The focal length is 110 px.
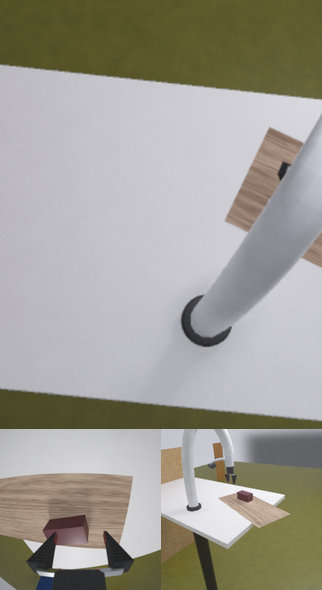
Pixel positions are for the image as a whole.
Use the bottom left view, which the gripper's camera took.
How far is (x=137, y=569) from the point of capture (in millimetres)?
1627

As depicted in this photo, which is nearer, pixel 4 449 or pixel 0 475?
pixel 4 449

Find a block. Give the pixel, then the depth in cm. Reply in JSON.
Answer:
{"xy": [68, 530], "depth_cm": 23.7}

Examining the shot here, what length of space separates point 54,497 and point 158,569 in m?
2.483

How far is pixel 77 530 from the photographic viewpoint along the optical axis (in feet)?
0.769

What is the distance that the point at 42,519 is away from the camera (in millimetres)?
295

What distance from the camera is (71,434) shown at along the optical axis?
7.47 inches

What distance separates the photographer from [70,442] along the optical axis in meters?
0.199

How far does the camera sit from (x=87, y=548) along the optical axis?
1.070ft

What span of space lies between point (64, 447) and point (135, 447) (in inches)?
5.94

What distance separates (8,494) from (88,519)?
239mm

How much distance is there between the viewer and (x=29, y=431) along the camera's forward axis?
191 mm

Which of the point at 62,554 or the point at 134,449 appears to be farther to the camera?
the point at 62,554

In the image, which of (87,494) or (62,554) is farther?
(62,554)

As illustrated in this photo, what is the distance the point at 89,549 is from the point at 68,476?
22.6 centimetres

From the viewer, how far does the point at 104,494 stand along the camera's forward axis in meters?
0.242

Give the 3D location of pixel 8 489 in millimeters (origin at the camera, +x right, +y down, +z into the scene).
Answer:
(-206, -57, 265)

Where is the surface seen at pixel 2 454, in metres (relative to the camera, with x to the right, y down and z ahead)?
(-0.214, -0.150, 0.219)
